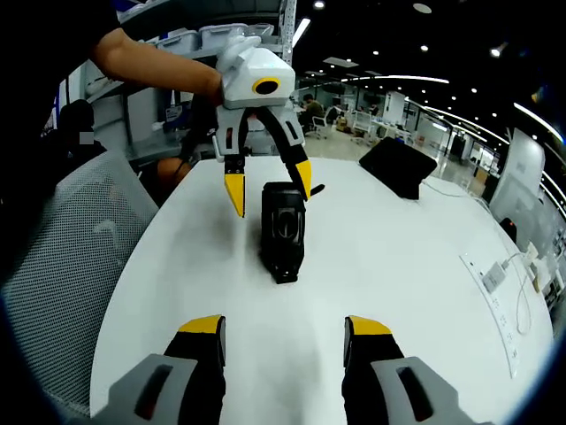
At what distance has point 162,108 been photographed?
1717mm

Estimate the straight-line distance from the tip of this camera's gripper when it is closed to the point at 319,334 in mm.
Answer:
64

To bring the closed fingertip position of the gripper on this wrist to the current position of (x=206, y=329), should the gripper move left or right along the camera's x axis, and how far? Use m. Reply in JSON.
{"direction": "left", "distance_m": 0.045}

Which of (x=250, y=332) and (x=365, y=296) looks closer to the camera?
(x=250, y=332)

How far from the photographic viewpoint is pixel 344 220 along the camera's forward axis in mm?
313

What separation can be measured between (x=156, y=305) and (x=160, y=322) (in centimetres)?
2.4

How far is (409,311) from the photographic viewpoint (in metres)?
0.18

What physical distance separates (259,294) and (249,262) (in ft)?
0.16

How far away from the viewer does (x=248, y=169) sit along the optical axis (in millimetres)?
467

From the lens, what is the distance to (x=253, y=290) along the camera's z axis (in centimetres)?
19.6

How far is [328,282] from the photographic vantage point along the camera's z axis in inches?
8.34

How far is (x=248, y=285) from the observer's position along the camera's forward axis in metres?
0.20

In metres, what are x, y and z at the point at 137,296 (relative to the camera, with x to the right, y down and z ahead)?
(-0.181, 0.087, 0.165)

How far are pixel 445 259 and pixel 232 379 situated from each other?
36.7 centimetres

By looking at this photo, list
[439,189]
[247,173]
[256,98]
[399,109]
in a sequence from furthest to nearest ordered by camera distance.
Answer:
1. [399,109]
2. [439,189]
3. [247,173]
4. [256,98]

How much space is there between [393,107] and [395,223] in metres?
5.72

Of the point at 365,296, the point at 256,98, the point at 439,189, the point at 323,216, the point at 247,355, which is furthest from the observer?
the point at 439,189

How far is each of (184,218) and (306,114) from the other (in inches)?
173.66

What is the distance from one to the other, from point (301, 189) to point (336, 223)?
0.12 meters

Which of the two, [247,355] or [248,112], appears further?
[248,112]

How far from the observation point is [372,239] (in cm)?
27.7

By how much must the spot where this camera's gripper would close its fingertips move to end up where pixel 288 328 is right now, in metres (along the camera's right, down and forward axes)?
(-0.001, 0.039, 0.040)

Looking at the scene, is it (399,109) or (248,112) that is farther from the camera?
(399,109)

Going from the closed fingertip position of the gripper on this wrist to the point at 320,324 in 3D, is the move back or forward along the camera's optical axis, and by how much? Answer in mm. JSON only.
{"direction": "forward", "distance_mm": 43}

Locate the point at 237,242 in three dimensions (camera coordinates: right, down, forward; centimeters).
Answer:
(-6.7, 2.3, 25.5)

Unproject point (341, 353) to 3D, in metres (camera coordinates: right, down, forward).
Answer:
(0.054, 0.122, 0.143)

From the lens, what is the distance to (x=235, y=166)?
194mm
